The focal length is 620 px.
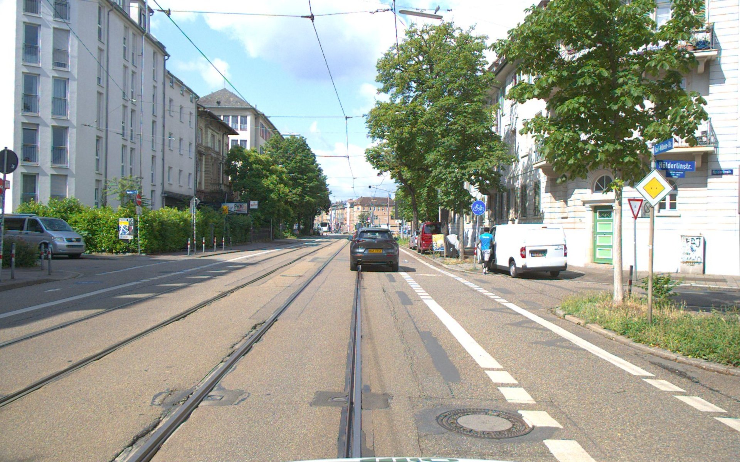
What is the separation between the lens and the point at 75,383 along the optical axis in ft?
19.8

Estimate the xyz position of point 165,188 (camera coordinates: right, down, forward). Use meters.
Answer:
(-18.10, -3.18, 53.63)

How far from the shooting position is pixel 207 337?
28.4 feet

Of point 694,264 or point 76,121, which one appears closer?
point 694,264

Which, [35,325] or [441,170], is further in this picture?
[441,170]

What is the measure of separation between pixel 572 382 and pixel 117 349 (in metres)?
5.28

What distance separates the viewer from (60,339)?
27.5 feet

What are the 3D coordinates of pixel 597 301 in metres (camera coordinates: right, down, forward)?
(4.30, 1.37, 12.09)

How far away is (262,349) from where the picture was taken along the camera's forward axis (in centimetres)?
783

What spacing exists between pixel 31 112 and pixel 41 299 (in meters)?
27.8

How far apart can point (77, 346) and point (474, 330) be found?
218 inches

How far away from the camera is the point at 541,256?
22108mm

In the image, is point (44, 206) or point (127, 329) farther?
point (44, 206)

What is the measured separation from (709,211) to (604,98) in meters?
14.3

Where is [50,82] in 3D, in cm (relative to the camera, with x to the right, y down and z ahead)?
(-1868, -792, 3568)

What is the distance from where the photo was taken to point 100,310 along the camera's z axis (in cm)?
1126

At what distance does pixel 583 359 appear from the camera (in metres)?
7.69

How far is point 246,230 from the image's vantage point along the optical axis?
58774 millimetres

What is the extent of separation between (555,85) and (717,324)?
5459 mm

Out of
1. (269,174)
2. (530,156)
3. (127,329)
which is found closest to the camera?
(127,329)

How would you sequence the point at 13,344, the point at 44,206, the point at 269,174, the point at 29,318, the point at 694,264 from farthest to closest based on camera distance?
the point at 269,174 → the point at 44,206 → the point at 694,264 → the point at 29,318 → the point at 13,344

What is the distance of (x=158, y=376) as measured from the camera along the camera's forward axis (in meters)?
6.37

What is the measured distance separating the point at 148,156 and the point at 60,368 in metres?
45.5
